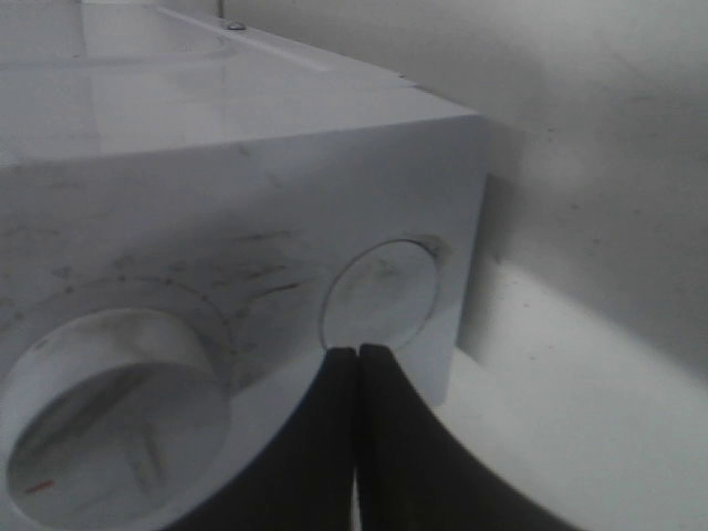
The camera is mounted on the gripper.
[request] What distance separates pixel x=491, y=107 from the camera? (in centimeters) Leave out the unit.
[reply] 15.6
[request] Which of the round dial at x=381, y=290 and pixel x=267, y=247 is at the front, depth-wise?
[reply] pixel x=267, y=247
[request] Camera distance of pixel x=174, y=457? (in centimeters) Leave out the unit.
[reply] 10.0
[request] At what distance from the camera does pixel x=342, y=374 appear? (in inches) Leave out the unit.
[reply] 4.0
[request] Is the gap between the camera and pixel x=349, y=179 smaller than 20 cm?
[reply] Yes
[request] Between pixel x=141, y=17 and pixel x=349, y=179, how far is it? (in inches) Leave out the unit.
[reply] 8.3
